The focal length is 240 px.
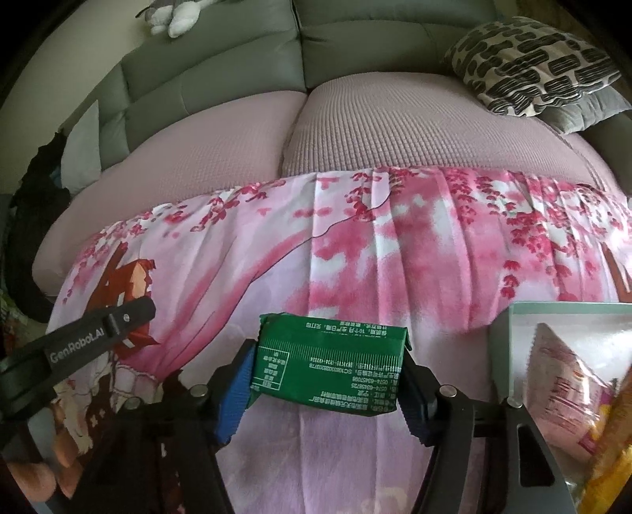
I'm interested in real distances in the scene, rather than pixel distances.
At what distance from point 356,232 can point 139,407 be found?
173 mm

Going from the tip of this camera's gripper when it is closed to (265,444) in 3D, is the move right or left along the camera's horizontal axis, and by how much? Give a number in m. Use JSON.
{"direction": "left", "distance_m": 0.033}

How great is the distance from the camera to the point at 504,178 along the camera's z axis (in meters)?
0.192

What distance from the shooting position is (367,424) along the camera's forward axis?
11.2 centimetres

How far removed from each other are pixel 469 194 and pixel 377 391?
192 mm

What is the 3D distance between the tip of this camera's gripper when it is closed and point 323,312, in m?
0.028

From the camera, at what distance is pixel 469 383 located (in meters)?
0.111

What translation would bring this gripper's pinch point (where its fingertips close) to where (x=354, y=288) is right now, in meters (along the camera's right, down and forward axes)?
(0.021, -0.030, 0.027)

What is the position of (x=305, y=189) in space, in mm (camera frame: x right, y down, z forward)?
(-15, -87, 226)

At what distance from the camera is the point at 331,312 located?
15.1 cm

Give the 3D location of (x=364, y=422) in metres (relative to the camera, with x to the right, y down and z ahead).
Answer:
(0.024, 0.077, 0.113)

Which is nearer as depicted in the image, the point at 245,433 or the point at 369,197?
the point at 245,433

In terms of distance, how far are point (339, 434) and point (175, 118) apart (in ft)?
3.170

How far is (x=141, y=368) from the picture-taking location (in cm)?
15.1

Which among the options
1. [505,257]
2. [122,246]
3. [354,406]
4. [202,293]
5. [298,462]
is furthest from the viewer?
[122,246]

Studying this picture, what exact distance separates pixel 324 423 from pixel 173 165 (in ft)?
1.588

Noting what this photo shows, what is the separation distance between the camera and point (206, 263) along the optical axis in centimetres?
19.3

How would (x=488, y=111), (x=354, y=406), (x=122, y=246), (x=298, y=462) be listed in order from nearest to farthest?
(x=354, y=406), (x=298, y=462), (x=122, y=246), (x=488, y=111)

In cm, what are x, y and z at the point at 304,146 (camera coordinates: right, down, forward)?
(-2.3, -18.9, 31.1)

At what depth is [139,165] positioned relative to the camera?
44.7 cm

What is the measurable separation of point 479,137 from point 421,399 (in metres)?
0.341

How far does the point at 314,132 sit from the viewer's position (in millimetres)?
318

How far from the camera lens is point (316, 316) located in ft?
0.499

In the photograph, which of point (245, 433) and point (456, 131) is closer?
point (245, 433)

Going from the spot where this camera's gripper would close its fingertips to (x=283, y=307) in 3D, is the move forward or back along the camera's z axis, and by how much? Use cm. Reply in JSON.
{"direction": "forward", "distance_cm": 3.0}

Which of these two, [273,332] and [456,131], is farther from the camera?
[456,131]

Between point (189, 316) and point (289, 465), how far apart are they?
130 mm
